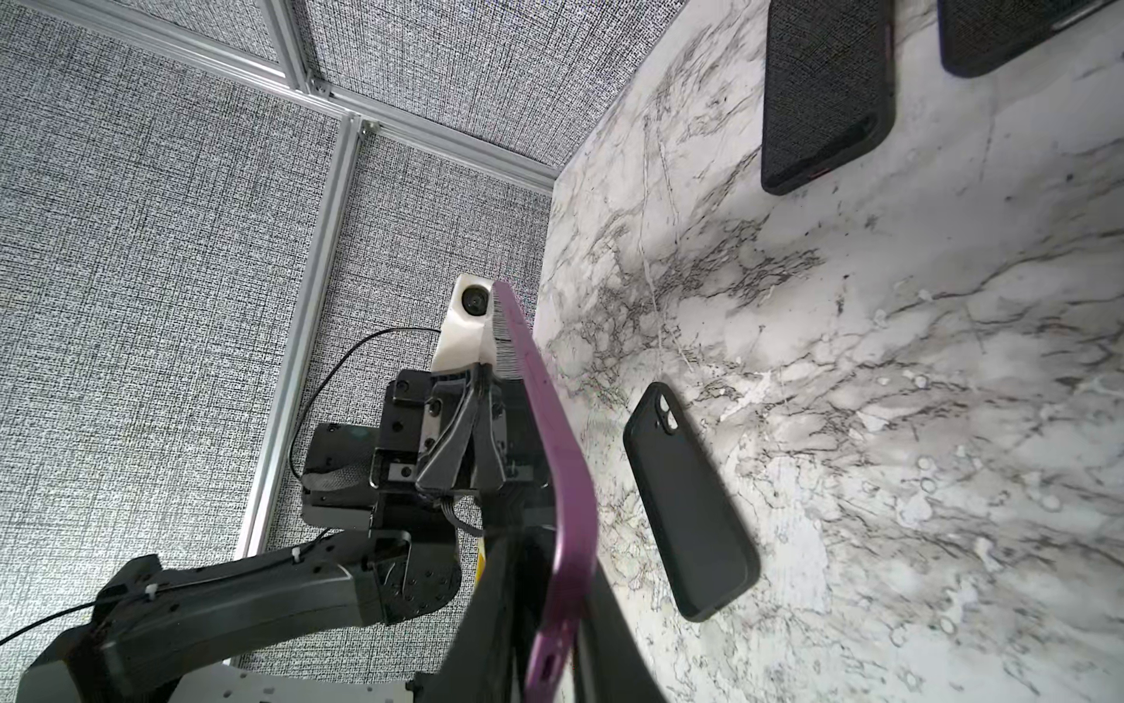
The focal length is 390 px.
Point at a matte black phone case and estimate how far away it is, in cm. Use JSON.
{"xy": [708, 552], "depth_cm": 25.8}
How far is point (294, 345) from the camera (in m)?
0.65
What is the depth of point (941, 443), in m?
0.16
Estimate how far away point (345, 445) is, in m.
0.29
